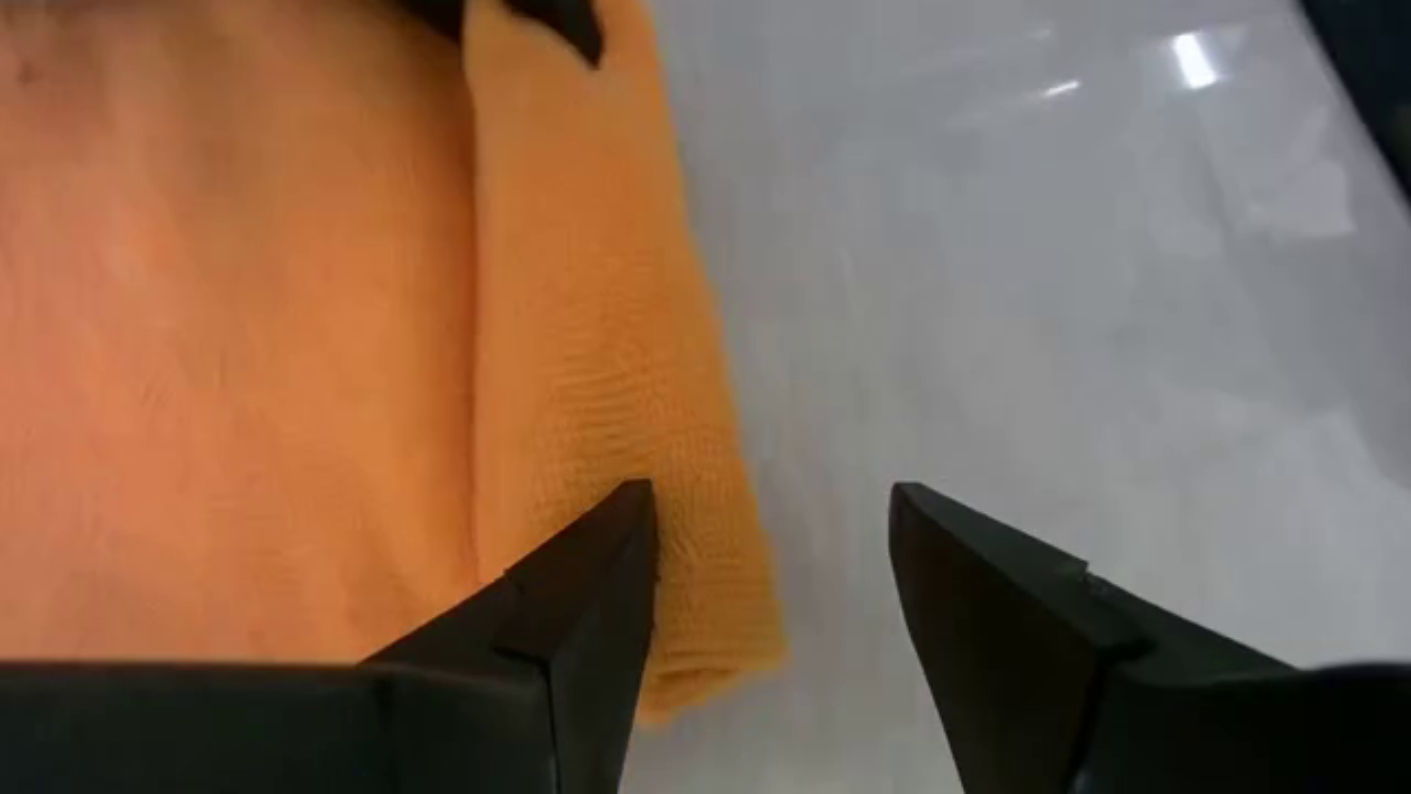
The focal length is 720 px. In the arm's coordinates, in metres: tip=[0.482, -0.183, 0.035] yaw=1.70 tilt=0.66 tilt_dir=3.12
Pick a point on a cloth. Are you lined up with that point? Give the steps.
Cloth: pixel (360, 334)
Spot straight below the gripper: (767, 535)
Error right in the image ~ -0.076 m
Error up in the image ~ 0.040 m
Image right, in the arm's axes = (cos(yaw), sin(yaw)) = (cos(1.70), sin(1.70)) = (-0.129, 0.992)
Image up, in the arm's axes = (-sin(yaw), cos(yaw)) = (-0.992, -0.129)
Move = error right * image right + error up * image up = -0.076 * (-0.129, 0.992) + 0.040 * (-0.992, -0.129) = (-0.030, -0.081) m
Goal = tip + move = (0.482, -0.183) + (-0.030, -0.081) = (0.452, -0.264) m
Distance to move = sqrt((-0.030)**2 + (-0.081)**2) = 0.086 m
Lined up (within 0.02 m)? 0.086 >= 0.02, so no
